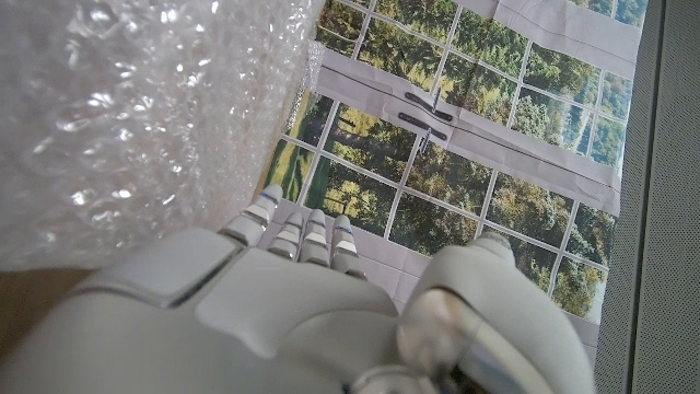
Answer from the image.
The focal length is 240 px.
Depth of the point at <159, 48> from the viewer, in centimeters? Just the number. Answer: 9.0
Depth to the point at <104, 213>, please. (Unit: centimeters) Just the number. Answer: 9.0
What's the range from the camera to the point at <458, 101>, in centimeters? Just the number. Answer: 57.6
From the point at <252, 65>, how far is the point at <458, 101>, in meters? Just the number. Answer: 0.549
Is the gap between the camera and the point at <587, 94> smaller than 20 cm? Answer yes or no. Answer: No
